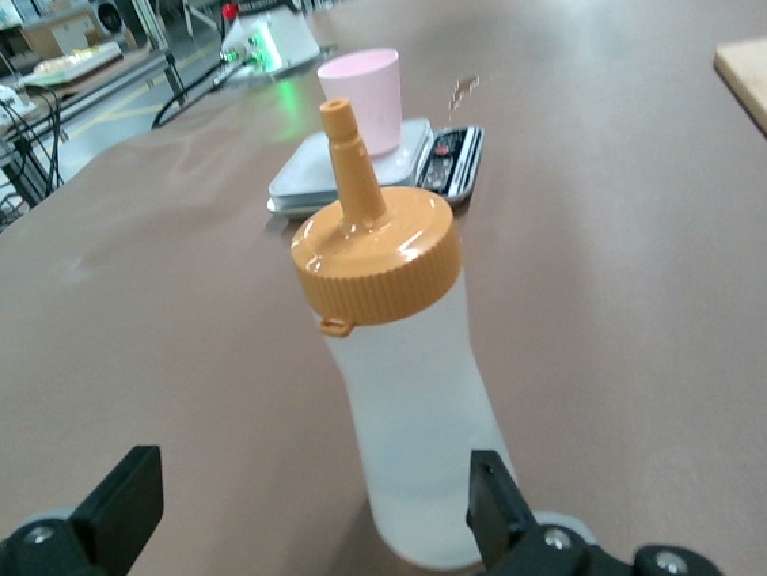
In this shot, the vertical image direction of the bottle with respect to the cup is down.
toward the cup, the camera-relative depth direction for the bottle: farther
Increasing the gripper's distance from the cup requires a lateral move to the left.
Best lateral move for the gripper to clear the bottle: left.
